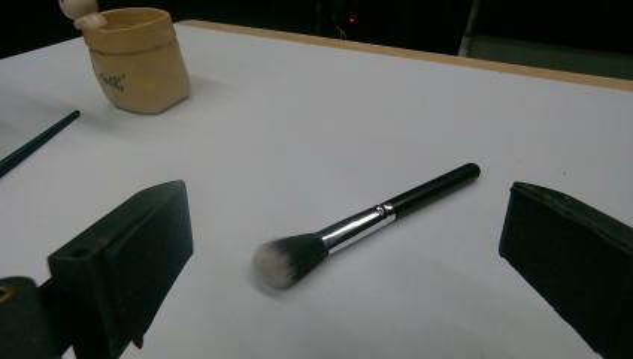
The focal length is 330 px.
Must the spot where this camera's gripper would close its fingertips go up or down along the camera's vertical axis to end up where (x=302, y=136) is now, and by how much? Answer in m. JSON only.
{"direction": "up", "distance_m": 0.044}

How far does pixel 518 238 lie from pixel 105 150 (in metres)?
0.287

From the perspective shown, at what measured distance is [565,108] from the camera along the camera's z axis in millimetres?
283

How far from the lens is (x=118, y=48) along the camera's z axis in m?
0.263

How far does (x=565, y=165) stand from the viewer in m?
0.222

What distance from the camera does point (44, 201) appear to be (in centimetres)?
21.6

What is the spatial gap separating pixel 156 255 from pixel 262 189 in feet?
0.475

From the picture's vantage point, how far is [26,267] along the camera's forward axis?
175 millimetres

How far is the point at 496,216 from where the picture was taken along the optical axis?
0.188 m

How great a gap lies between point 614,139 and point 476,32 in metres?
1.434

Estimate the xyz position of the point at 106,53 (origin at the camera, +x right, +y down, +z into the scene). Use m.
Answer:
(-0.174, -0.107, 0.269)

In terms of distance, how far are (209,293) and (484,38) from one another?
1.650 metres

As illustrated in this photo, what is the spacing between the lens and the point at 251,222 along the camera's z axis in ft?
0.634

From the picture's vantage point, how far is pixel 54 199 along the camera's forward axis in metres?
0.217

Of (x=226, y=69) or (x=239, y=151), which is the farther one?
(x=226, y=69)

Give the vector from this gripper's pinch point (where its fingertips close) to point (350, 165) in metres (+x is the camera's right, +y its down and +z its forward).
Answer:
(0.016, -0.019, 0.120)

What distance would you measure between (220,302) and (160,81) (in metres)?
0.223

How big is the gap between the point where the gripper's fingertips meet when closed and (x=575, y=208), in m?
0.064

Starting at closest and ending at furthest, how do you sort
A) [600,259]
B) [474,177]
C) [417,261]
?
[600,259], [417,261], [474,177]

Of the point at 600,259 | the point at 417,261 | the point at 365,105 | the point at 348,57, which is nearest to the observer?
the point at 600,259

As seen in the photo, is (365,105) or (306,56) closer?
(365,105)

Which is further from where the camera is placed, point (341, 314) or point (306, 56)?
point (306, 56)

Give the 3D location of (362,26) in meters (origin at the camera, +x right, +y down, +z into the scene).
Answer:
(0.270, -0.884, 1.851)

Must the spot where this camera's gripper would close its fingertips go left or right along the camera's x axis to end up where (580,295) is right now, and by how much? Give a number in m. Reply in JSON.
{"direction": "right", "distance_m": 0.048}

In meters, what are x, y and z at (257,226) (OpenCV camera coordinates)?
(-0.034, 0.027, 0.190)

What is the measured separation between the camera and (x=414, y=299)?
15.1 cm

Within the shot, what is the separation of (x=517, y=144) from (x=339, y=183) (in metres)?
0.142
